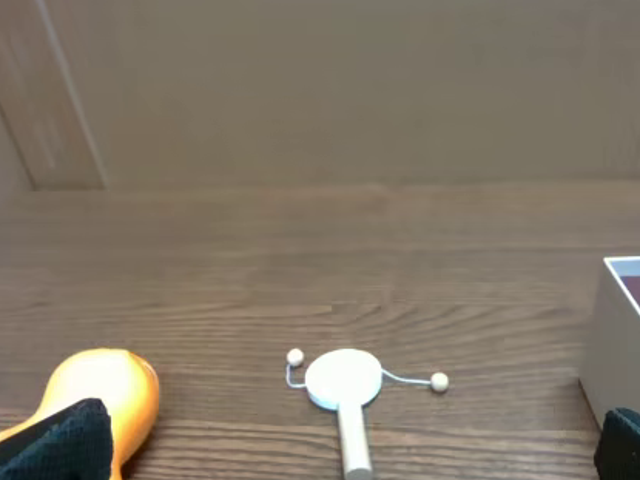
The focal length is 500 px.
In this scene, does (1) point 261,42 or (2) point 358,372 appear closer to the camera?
(2) point 358,372

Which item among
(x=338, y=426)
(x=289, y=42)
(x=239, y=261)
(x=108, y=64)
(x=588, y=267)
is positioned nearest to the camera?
(x=338, y=426)

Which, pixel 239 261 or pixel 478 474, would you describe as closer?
pixel 478 474

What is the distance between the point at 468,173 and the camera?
1.880ft

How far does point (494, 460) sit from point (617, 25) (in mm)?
431

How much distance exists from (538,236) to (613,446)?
1.332 ft

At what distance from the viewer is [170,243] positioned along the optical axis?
0.53 m

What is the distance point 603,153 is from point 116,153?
580 millimetres

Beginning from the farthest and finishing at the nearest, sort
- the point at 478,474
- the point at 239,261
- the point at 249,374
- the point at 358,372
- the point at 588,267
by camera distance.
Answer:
the point at 239,261 > the point at 588,267 > the point at 249,374 > the point at 358,372 > the point at 478,474

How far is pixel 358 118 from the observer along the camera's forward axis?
1.854 ft

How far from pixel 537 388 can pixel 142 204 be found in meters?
0.49

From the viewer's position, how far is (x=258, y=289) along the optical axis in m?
0.44

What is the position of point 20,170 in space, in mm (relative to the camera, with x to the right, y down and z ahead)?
(-395, -92, 692)

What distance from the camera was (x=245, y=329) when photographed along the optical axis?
393 millimetres

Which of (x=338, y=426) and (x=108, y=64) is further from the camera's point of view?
(x=108, y=64)

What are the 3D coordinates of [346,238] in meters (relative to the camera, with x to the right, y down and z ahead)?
(0.027, -0.001, 0.498)

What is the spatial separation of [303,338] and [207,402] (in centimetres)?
8.2

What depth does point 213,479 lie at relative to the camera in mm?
281

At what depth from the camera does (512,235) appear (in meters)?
0.47

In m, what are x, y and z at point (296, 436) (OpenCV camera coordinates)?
(-0.013, 0.117, 0.298)

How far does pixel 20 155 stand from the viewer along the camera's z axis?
0.68 metres

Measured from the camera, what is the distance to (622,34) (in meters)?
0.47

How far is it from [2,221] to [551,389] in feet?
2.06
